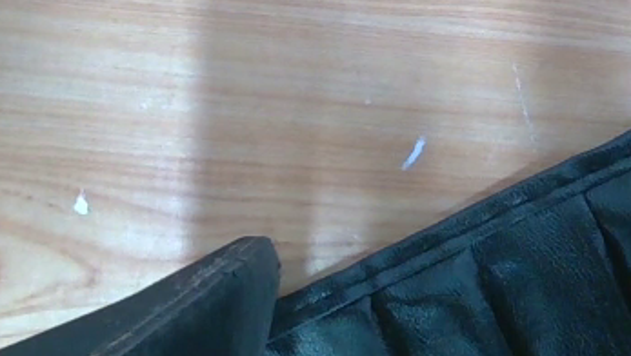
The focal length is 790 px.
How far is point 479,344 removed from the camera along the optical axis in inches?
5.87

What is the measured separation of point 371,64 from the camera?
150 mm

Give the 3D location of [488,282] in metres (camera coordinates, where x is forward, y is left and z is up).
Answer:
(0.148, -0.033, -0.020)

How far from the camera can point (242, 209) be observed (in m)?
0.158

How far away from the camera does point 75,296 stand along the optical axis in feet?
0.546

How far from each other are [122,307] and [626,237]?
0.088 m

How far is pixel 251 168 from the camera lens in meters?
0.157

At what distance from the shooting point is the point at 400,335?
152 millimetres

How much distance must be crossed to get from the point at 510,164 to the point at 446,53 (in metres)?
0.025

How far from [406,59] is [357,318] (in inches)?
2.00

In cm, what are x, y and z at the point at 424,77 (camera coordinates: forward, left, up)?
(14.9, -2.1, 1.9)

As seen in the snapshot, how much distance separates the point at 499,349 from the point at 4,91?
0.105 metres

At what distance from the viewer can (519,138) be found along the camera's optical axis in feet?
0.483

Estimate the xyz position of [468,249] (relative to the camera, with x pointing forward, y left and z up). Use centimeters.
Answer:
(14.8, -2.9, -1.4)

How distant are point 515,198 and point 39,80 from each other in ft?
0.303

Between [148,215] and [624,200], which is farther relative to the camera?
[148,215]

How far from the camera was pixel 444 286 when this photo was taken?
0.150 m

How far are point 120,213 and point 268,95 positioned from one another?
0.120 ft

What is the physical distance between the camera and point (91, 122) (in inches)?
6.33
